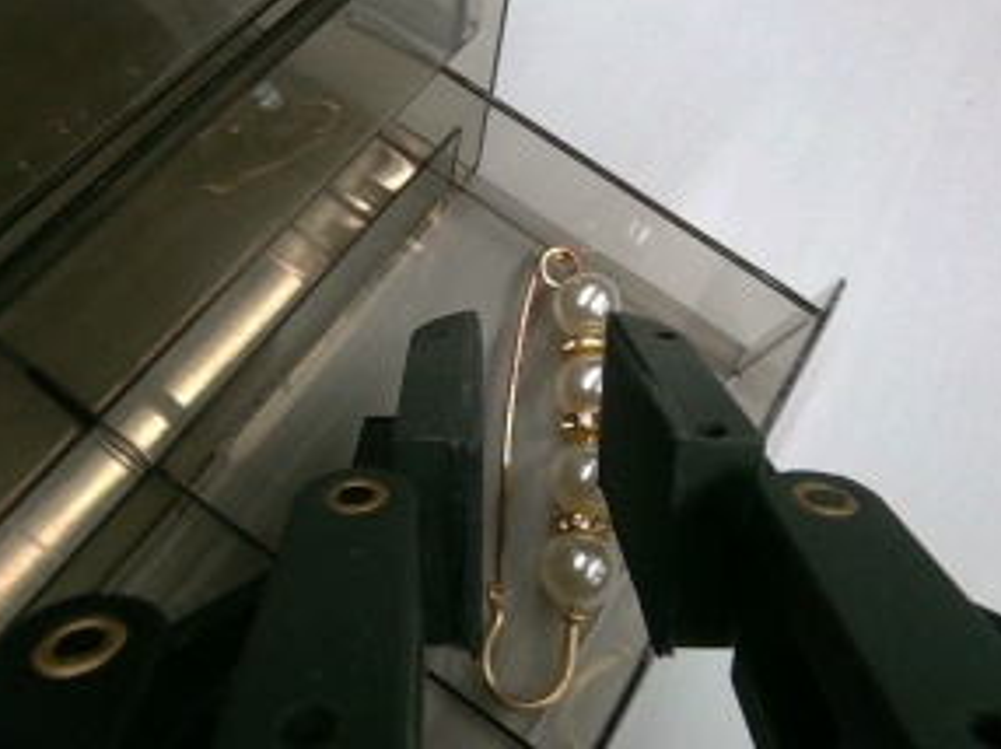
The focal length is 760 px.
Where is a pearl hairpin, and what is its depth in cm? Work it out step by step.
Position in the image: (575, 565)
Endpoints: (540, 707), (583, 268)
Span in the image = √((583 - 540)² + (707 - 268)²) = 441 px
True span ≈ 6.9 cm
Distance = focal length × true span / span in the image = 760 × 6.9 / 441 = 11.9 cm
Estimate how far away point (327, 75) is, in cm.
8.7
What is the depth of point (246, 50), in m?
0.072
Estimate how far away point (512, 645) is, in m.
0.119
